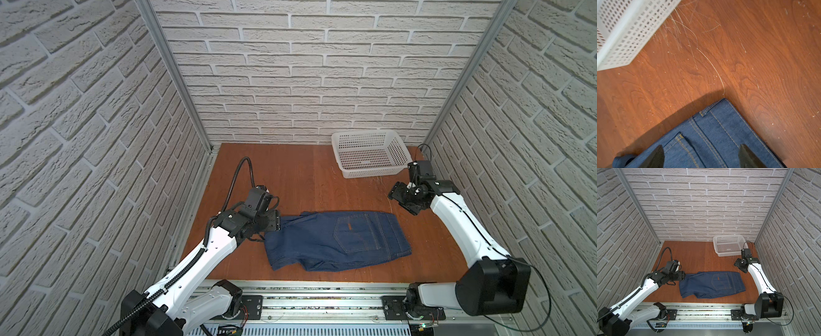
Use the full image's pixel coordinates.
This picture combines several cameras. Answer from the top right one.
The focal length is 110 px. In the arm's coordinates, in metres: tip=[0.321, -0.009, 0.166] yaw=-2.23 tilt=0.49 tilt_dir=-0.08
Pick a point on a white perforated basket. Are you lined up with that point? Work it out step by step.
White perforated basket: pixel (625, 39)
Where the gripper would land: (717, 114)
Gap right in the picture ~ -0.170 m
Gap up in the picture ~ 0.135 m
Picture right, in the arm's axes = (cos(yaw), sin(yaw)) = (cos(-2.23), sin(-2.23)) = (-0.612, -0.790)
Picture up, in the arm's axes = (-sin(yaw), cos(yaw)) = (0.790, -0.612)
Move = gap right * picture right + gap up * picture up = -0.170 * (-0.612, -0.790) + 0.135 * (0.790, -0.612) = (0.211, 0.052) m
New position = tip + move = (0.321, -0.009) + (0.211, 0.052) = (0.532, 0.043) m
Distance to move = sqrt(0.211**2 + 0.052**2) = 0.217 m
Lined up (within 0.02 m)? 0.217 >= 0.02, so no
